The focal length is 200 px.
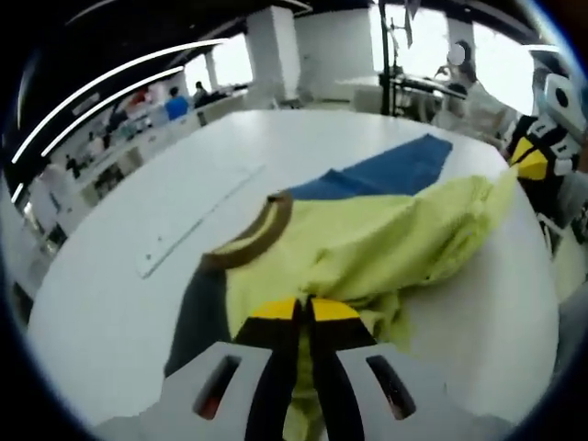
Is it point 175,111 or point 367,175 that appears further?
point 175,111

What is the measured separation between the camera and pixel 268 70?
3038 millimetres

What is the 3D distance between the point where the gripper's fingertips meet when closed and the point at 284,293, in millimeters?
39

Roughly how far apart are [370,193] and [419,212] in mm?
150

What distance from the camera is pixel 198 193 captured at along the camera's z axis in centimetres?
33.6

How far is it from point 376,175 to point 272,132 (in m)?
0.342

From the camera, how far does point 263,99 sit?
2.227 meters

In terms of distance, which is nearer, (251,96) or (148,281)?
(148,281)

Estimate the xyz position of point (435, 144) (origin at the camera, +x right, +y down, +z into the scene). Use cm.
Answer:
(32.3, -17.3, 36.9)

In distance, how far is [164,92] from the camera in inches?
146.04

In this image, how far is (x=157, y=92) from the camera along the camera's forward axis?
353.0 cm

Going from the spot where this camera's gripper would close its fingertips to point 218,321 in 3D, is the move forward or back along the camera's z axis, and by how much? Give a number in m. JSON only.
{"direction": "forward", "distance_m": 0.023}

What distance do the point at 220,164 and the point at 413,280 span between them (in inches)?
16.85

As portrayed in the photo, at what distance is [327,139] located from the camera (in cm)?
43.0

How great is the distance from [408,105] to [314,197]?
2195 millimetres

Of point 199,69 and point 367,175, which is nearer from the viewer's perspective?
point 367,175

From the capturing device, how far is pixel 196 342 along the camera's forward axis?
132 millimetres

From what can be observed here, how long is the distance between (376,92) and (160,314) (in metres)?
2.083

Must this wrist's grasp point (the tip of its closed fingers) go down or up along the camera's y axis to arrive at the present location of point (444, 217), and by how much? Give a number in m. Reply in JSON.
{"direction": "up", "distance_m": 0.050}

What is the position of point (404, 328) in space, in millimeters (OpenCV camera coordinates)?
(84, 92, 124)

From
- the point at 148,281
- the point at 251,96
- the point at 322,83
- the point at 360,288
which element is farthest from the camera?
the point at 322,83

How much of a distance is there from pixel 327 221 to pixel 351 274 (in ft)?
0.374

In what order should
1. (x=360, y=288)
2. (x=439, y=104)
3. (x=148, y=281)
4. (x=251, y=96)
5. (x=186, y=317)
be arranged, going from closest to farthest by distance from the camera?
1. (x=360, y=288)
2. (x=186, y=317)
3. (x=148, y=281)
4. (x=439, y=104)
5. (x=251, y=96)

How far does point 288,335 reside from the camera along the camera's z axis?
7.2cm

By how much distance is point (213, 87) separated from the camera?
4.201m

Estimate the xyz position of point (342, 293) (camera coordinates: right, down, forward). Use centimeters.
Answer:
(2.5, 4.7, 11.1)

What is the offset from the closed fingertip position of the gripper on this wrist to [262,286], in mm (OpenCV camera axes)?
(-34, 15, 47)
